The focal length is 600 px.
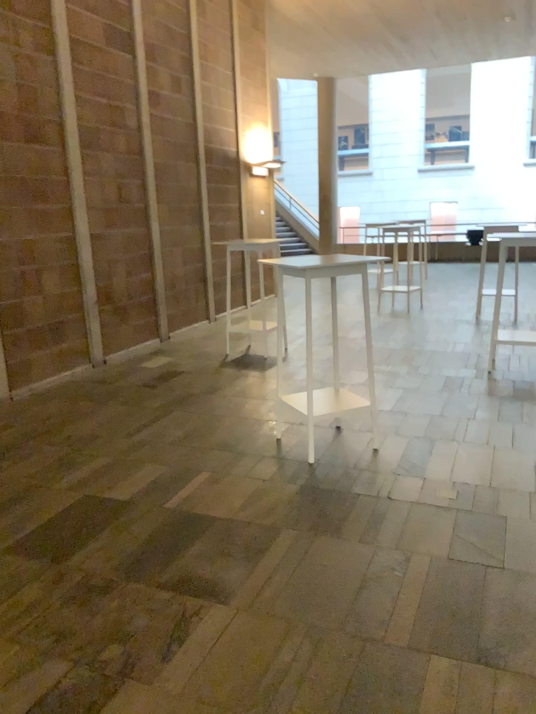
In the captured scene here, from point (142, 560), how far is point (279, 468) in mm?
1091

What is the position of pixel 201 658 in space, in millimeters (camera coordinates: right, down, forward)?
(-232, 1035, 2035)

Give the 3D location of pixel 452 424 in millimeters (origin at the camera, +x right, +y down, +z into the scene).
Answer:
(1248, 471, 4070)

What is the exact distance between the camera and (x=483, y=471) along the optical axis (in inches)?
132

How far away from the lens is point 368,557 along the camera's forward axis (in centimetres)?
257

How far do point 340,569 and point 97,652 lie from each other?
100 centimetres

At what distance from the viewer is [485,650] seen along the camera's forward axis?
201 cm

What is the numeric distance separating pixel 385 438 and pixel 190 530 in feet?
5.08

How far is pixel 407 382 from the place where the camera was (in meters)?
4.89

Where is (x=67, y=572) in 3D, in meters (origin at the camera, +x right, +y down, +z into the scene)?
(-0.87, 0.93, 2.56)

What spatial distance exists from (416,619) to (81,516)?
5.62ft

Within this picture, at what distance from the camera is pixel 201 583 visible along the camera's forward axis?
2439 millimetres

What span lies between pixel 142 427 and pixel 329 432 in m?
1.32

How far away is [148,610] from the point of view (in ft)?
7.48

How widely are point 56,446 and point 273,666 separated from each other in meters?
2.43

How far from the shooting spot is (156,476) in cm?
344

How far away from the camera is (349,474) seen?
11.1 ft

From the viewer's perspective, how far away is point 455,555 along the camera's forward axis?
2.56 m
